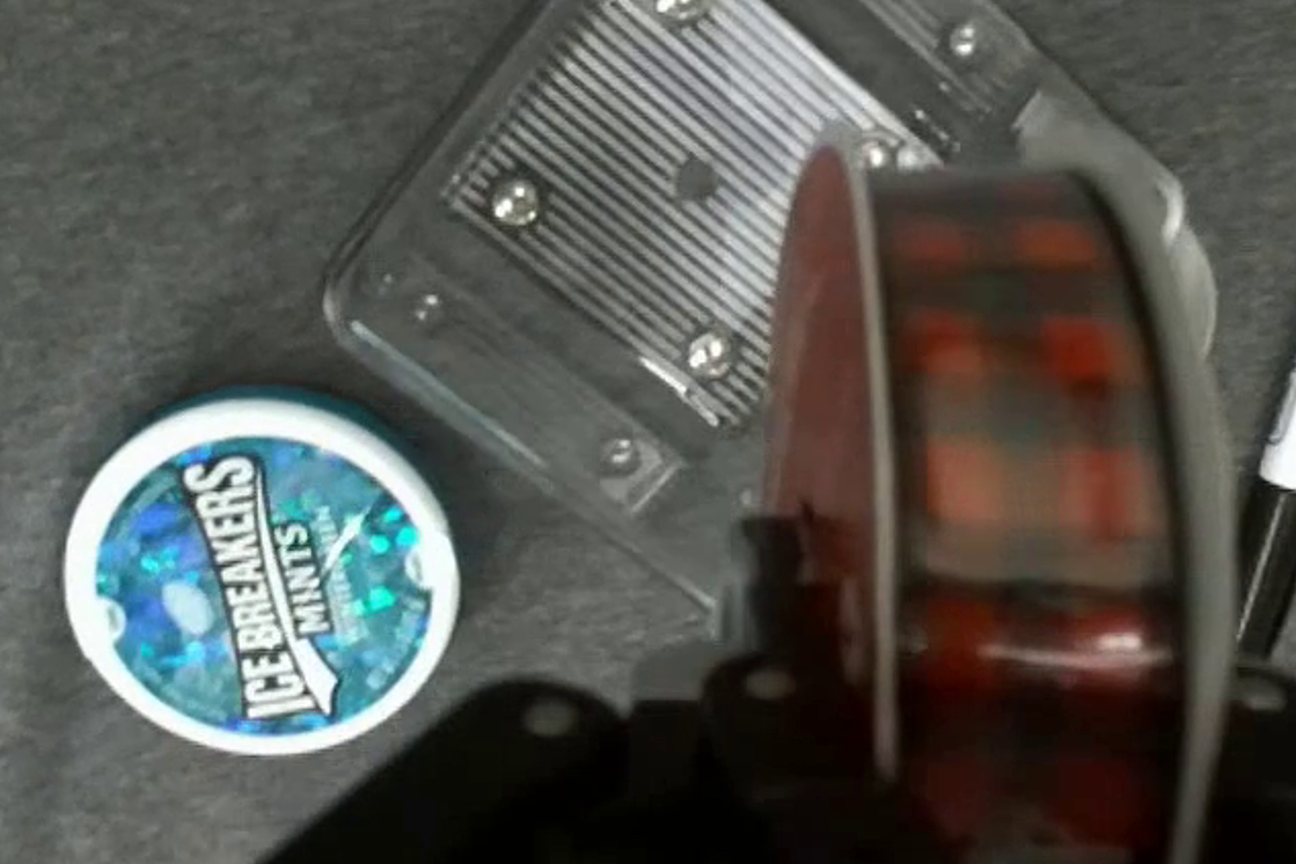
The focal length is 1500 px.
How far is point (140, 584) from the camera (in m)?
0.30
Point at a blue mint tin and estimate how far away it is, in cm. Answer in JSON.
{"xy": [261, 553], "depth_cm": 30.0}
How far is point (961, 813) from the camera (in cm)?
12.5
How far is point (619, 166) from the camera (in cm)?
29.7
